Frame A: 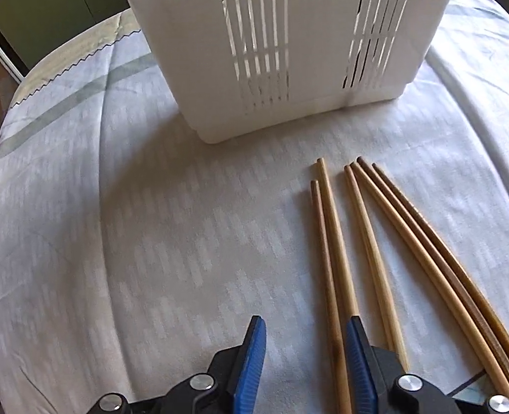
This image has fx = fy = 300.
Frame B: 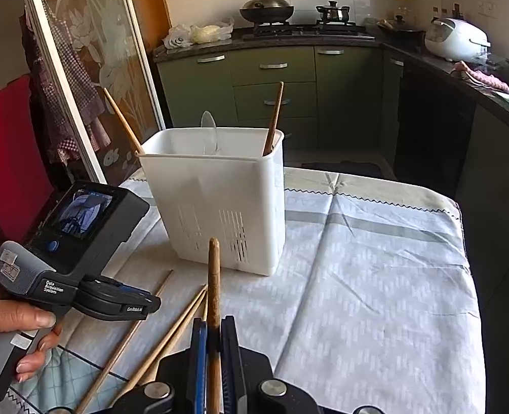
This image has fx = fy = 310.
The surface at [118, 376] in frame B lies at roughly 26.3 centimeters from the camera.
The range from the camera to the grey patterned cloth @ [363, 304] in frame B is 31.6 centimeters.
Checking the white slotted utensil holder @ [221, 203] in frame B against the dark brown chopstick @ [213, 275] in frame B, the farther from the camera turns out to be the white slotted utensil holder.
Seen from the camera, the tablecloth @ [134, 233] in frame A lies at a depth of 15.9 centimeters.
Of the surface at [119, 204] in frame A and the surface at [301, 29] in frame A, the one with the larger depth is the surface at [119, 204] in frame A.
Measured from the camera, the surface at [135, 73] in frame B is 139.9 centimeters away.
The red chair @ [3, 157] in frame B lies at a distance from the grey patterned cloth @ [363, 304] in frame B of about 117.6 centimeters.
